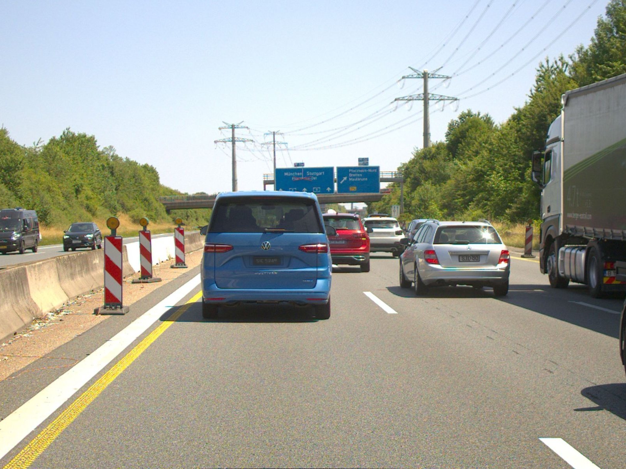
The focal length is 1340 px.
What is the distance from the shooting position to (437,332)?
17390 mm

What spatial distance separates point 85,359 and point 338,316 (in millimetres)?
6028

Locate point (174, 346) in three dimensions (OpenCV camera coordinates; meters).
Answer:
(-1.60, 1.29, 15.51)

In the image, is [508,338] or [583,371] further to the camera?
[508,338]

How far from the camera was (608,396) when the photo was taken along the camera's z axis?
37.2 ft

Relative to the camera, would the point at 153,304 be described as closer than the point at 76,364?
No

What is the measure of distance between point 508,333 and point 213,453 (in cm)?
924

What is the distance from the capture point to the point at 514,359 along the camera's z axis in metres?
14.3

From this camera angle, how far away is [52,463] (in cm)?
826

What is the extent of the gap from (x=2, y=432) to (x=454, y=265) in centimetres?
1613

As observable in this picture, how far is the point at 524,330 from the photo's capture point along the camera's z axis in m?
17.9

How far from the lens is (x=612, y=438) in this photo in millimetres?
9200

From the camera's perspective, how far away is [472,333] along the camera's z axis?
1738 cm

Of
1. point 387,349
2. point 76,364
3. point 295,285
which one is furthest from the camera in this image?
point 295,285

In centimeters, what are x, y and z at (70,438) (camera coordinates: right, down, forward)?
(-166, 139, 914)

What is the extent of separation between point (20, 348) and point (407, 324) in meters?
5.80

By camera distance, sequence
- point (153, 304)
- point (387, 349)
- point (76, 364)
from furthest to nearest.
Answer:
point (153, 304) > point (387, 349) > point (76, 364)

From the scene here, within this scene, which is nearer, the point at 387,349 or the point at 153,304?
the point at 387,349

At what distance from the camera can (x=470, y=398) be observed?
11252 mm

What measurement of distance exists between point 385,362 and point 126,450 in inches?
220

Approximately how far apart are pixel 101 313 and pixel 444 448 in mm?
12689

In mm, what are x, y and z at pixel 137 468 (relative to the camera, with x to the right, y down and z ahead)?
(-1057, 1408, 8084)

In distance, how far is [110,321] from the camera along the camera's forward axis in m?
19.0
